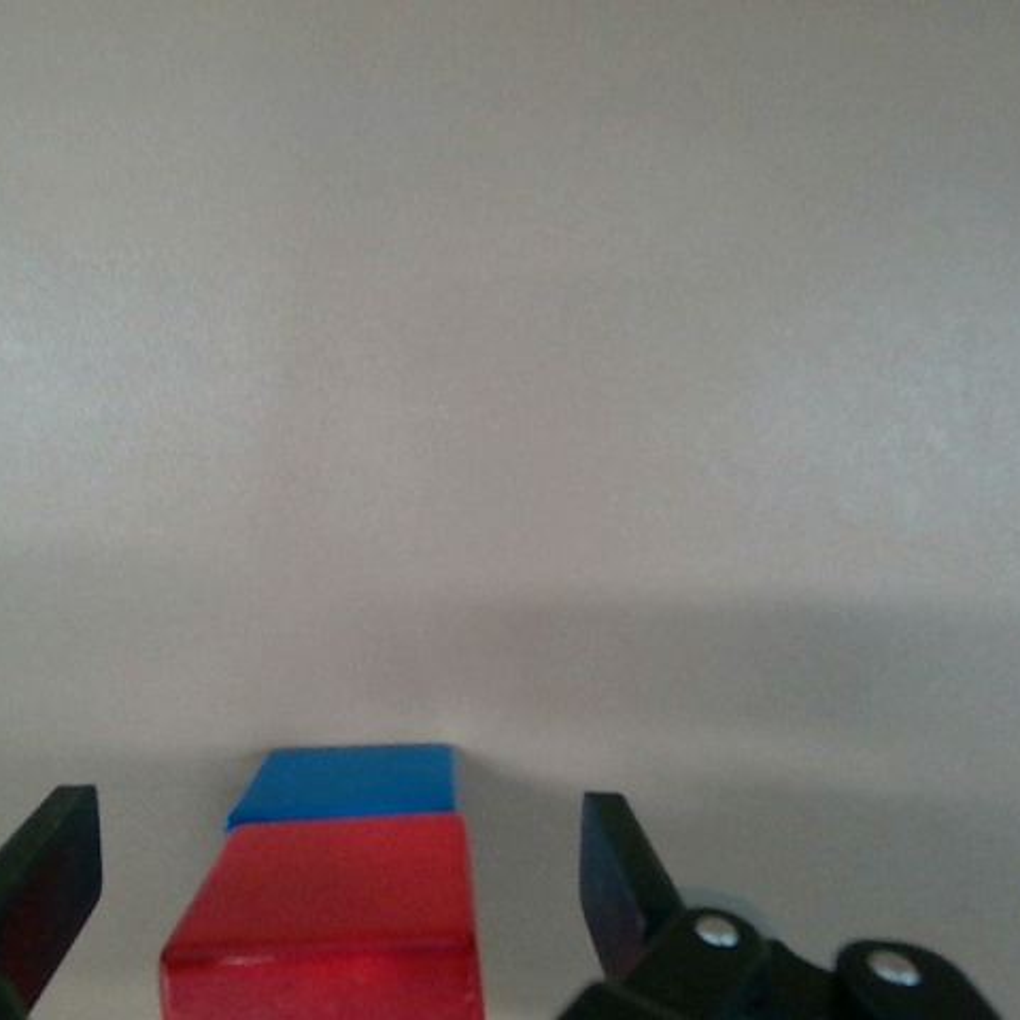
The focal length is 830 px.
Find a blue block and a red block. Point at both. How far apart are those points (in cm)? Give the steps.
Blue block: pixel (300, 785), depth: about 19.1 cm
Red block: pixel (315, 919), depth: about 13.1 cm
Difference across the image: about 1.0 cm
Depth difference = 19.1 - 13.1 = 6.0 cm
Distance = sqrt(difference across the image^2 + depth difference^2) = sqrt(1.0^2 + 6.0^2) = 6.1 cm
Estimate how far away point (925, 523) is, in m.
0.213
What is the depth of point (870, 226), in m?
0.213
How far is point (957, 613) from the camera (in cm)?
21.3
